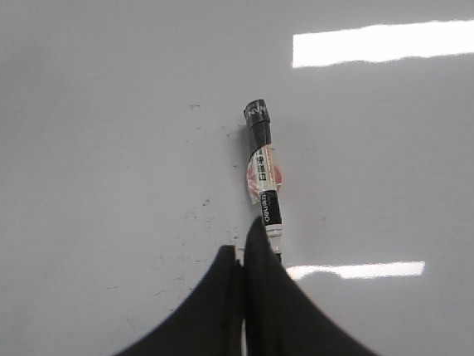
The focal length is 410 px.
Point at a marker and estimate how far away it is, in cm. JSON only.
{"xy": [263, 176], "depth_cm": 33.0}
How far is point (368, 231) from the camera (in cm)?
34.2
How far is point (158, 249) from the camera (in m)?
0.342
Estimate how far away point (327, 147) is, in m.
0.363
